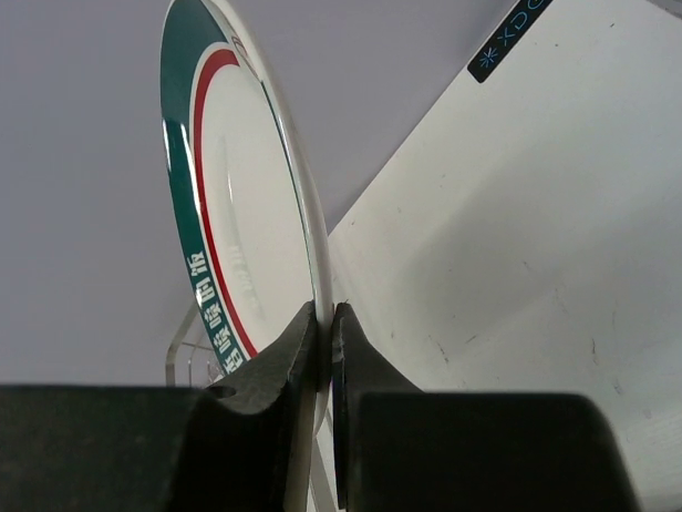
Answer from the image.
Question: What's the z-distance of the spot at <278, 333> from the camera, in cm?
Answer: 22 centimeters from the camera.

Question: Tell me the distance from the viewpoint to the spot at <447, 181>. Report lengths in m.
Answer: I'd say 0.42 meters.

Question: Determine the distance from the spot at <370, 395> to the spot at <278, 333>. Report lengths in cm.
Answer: About 19 centimeters.

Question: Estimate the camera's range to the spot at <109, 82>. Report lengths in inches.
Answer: 15 inches, roughly.

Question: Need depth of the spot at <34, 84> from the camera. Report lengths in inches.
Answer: Approximately 14 inches.

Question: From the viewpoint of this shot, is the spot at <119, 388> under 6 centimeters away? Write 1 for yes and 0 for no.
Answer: 1

